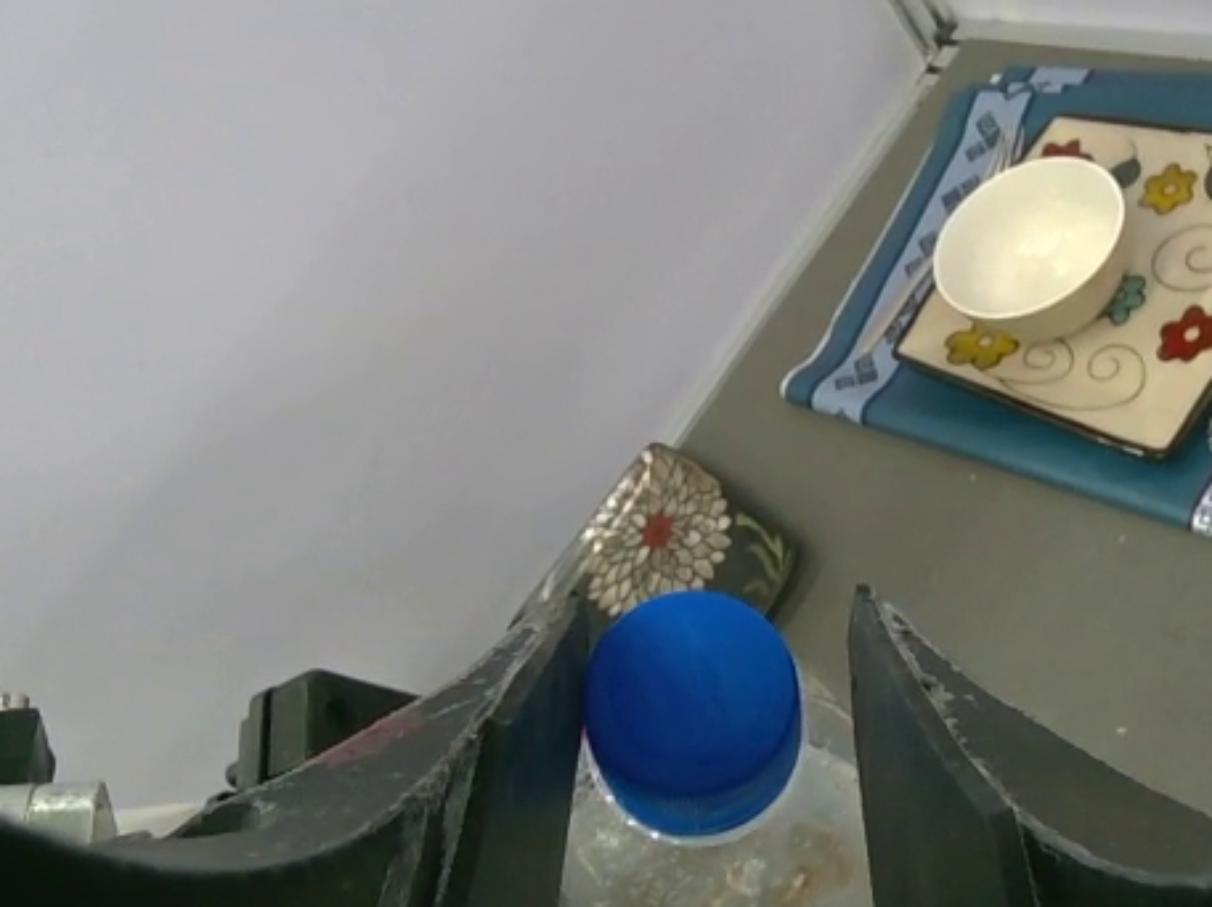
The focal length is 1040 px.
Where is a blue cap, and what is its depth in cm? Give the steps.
Location: (696, 717)
Edge pixels: (694, 592), (694, 834)
Span in the image = 834 - 592 = 242 px
Actual span ~ 3.3 cm
Depth = focal length * actual span / span in the image = 1040 * 3.3 / 242 = 14.2 cm
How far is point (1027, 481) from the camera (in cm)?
62.3
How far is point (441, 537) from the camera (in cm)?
79.4
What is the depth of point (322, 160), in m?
0.64
